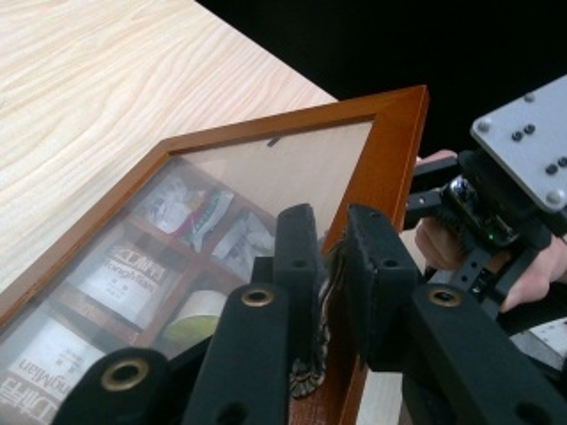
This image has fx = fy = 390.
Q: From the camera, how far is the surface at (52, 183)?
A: It's 30.0 cm away.
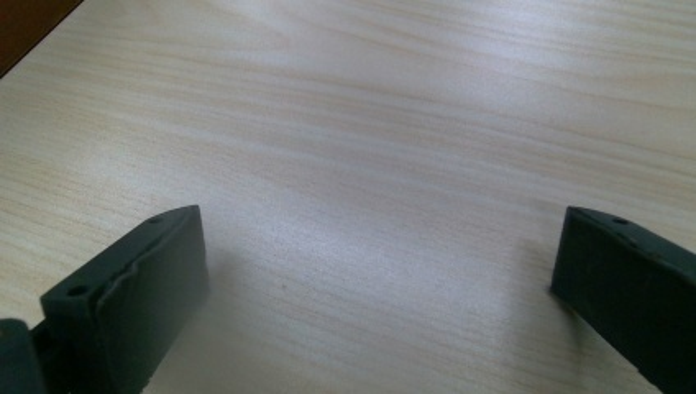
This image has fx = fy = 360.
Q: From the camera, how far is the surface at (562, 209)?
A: It's 10.8 cm away.
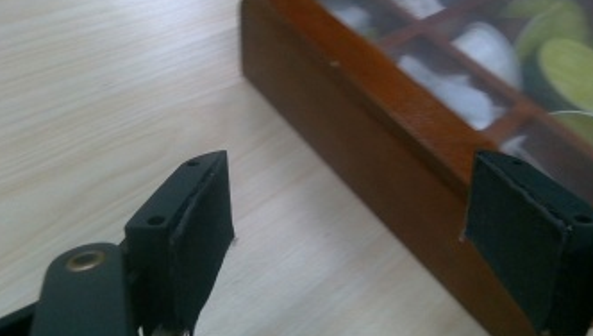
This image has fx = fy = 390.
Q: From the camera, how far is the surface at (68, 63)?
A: It's 22.0 cm away.
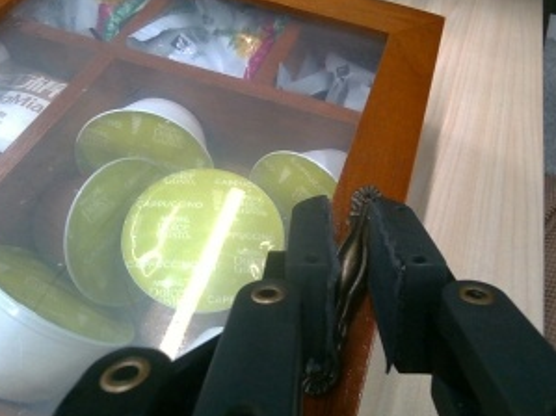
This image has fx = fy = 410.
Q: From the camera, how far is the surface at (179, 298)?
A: It's 11.0 cm away.
